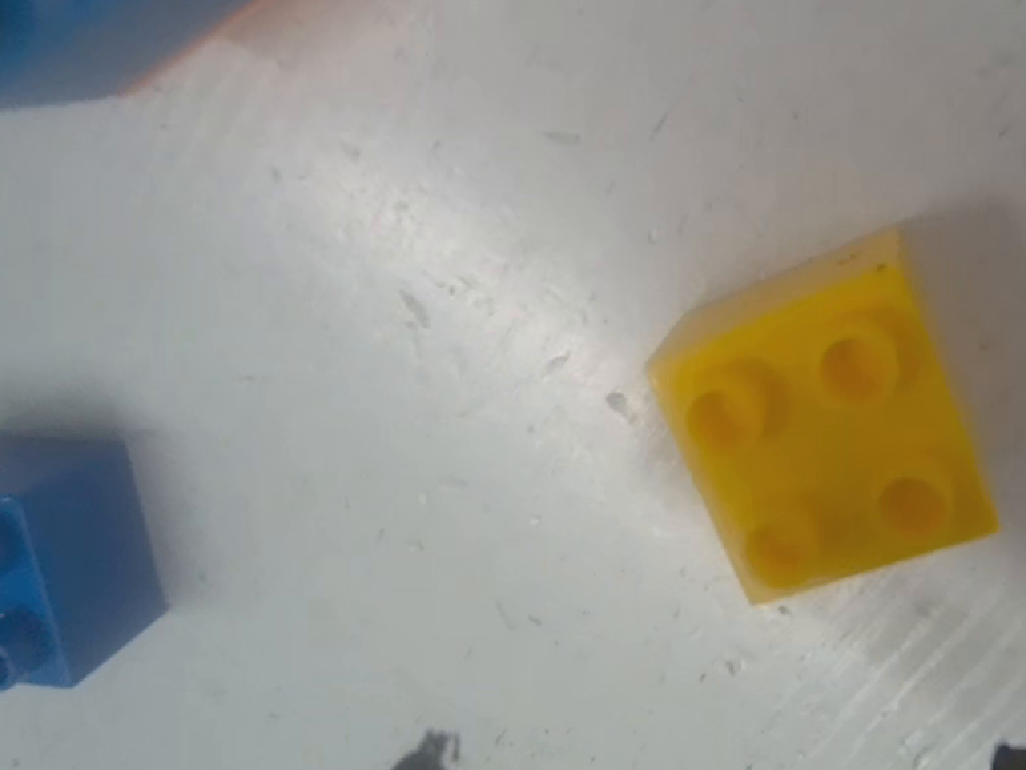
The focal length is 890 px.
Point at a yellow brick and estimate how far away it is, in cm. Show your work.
Location: (796, 376)
Edges: (689, 469), (947, 379)
Span in the image = sqrt((947 - 689)**2 + (469 - 379)**2) = 273 px
Actual span ~ 2.9 cm
Distance from the camera = focal length * actual span / span in the image = 890 * 2.9 / 273 = 9.5 cm
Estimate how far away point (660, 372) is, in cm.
10.2
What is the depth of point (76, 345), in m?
0.141
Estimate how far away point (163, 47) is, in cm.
10.3
